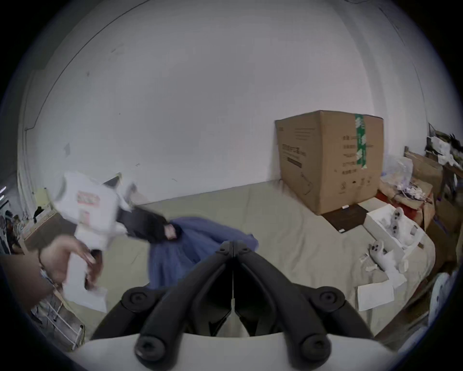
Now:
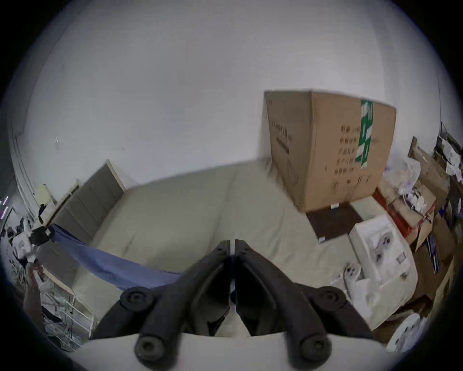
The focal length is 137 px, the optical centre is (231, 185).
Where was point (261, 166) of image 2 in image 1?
[273, 186]
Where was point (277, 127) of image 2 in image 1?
[288, 148]
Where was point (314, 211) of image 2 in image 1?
[328, 213]
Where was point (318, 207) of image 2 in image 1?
[332, 209]
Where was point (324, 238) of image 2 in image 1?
[343, 230]
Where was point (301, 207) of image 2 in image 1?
[317, 210]
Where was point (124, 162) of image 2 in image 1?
[137, 177]
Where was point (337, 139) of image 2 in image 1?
[341, 147]
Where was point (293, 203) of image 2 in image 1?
[309, 209]
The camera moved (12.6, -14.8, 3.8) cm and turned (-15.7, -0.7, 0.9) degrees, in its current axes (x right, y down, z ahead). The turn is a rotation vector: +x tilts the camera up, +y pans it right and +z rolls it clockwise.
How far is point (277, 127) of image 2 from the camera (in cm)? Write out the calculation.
In image 1: (288, 148)
Lens distortion: too large to triangulate
Depth by eye ≈ 71.7 cm
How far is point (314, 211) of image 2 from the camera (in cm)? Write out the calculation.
In image 1: (328, 213)
Lens distortion: too large to triangulate
Depth by eye ≈ 55.5 cm
